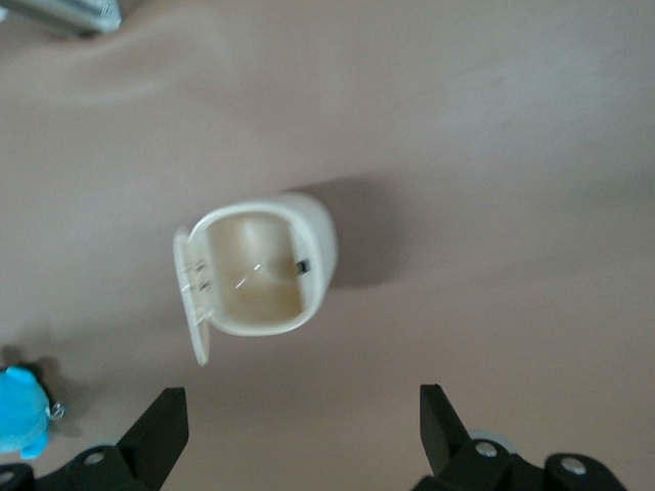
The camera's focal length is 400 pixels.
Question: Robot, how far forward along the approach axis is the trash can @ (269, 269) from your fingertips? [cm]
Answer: roughly 34.6 cm

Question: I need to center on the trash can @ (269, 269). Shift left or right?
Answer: left

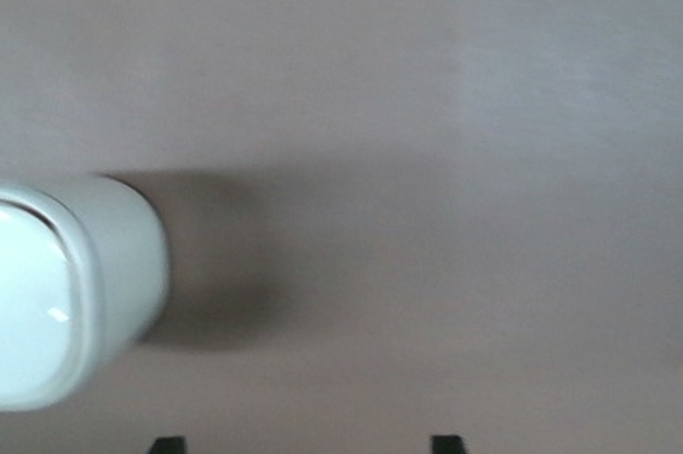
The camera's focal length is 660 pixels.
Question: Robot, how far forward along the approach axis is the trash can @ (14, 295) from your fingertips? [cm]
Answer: roughly 20.6 cm

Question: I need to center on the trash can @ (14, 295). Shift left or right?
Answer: left

